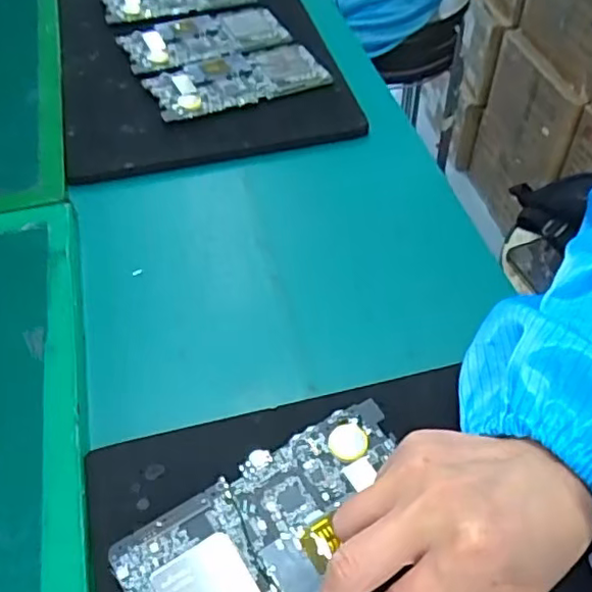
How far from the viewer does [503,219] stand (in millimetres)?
1483

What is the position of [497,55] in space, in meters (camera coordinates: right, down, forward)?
(0.435, -0.517, 1.393)

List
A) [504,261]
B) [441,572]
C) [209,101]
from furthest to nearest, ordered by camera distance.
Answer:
[504,261] > [209,101] > [441,572]

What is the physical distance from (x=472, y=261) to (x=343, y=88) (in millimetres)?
194

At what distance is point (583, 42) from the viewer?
1154mm

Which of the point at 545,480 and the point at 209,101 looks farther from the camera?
the point at 209,101

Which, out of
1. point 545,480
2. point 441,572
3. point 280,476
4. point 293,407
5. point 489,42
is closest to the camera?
point 441,572

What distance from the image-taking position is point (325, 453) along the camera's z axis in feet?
1.056

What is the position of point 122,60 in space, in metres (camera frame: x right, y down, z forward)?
(-0.160, -0.215, 0.583)

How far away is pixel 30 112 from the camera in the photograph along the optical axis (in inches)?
21.16

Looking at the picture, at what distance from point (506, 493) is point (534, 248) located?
651 mm

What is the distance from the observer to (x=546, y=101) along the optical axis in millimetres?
1253

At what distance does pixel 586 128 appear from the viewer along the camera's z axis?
1.130 meters

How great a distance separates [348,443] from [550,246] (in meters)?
0.619

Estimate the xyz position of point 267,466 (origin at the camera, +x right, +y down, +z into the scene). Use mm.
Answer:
(-15, 89, 316)

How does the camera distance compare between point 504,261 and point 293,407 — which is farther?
point 504,261

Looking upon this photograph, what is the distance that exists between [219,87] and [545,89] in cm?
91.8

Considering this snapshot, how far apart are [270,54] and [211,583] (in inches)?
18.46

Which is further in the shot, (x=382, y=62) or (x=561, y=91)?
(x=561, y=91)

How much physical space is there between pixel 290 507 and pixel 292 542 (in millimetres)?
18

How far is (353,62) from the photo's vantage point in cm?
58.9

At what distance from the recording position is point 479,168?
1.499 metres

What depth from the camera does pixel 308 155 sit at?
1.727 ft
